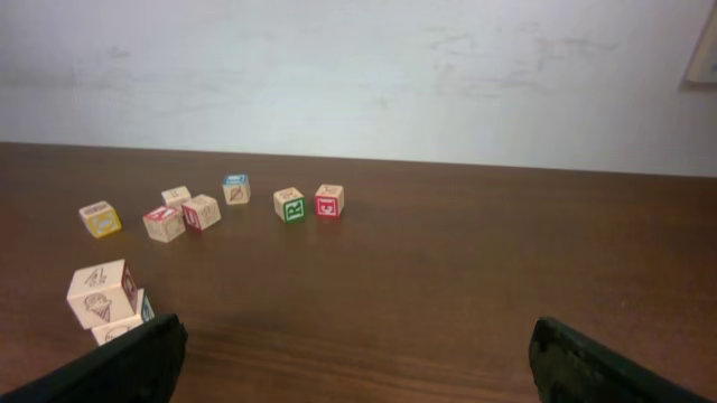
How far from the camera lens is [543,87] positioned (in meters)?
0.53

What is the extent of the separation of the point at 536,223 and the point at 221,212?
40.3cm

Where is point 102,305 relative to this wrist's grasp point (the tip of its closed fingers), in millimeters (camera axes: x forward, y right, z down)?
(141, -165, 34)

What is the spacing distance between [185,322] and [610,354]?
32.5cm

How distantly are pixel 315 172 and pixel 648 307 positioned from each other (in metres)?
0.44

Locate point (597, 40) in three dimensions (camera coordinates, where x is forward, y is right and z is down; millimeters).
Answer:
(485, 327, -215)

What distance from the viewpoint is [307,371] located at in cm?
27.3

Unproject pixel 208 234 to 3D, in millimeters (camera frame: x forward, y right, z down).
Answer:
(438, -177, 42)

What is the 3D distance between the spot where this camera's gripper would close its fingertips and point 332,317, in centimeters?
23.6

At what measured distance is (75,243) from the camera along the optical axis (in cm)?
42.6

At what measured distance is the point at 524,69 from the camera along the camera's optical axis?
52.0 cm

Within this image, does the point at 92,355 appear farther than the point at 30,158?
No

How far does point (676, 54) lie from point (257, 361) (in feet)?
2.05

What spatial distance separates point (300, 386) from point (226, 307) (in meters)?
0.11

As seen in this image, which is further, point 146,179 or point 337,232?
point 146,179

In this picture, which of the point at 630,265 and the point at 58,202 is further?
the point at 58,202

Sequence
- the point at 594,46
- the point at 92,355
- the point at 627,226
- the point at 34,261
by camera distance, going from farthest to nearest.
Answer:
the point at 594,46 > the point at 627,226 > the point at 34,261 > the point at 92,355

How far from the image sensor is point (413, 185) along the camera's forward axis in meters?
0.54

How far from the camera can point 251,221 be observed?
1.515 feet

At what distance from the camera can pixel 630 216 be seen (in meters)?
0.46

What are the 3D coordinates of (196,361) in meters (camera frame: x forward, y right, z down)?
(0.283, -0.124, 0.126)

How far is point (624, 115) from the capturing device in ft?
1.72

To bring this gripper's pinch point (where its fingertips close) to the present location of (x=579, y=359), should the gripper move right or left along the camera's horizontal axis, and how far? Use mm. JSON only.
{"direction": "right", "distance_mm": 47}

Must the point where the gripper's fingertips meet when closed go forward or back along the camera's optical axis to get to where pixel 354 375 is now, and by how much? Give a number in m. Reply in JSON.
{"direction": "forward", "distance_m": 0.175}

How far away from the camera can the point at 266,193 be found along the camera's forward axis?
0.53 m

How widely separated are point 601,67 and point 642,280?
0.31 metres

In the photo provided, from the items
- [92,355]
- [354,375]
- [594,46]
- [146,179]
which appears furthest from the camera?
[146,179]
